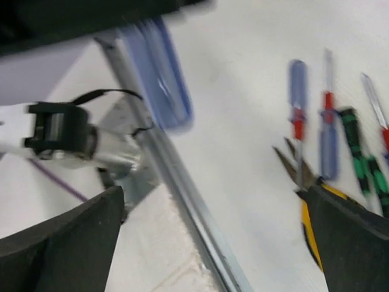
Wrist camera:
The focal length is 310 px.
### pointing line of jaws within 24 mm of the blue handle at pixel [158, 74]
Reply YES or NO.
NO

### Give the along-axis distance from the fingertip plane to the blue handle at pixel [158, 74]. Reply in plain English.
About 28 mm along the axis.

